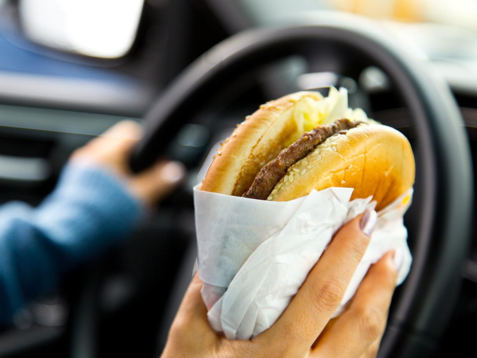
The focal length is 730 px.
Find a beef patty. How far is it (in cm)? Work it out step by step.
Position in the image: (293, 157)
Edge pixels: (242, 196), (345, 119)
Apparent size = sqrt((345 - 242)**2 + (196 - 119)**2) = 129 px
Actual size ~ 6.7 cm
Distance from the camera = focal length * actual size / apparent size = 730 * 6.7 / 129 = 37.9 cm
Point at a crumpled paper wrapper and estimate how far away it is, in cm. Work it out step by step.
Position in the image: (279, 251)
Edge pixels: (199, 274), (407, 208)
Apparent size = sqrt((407 - 199)**2 + (274 - 208)**2) = 218 px
Actual size ~ 11.5 cm
Distance from the camera = focal length * actual size / apparent size = 730 * 11.5 / 218 = 38.5 cm
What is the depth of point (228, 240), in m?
0.39
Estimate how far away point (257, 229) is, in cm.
37.9
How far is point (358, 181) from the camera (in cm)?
38.9
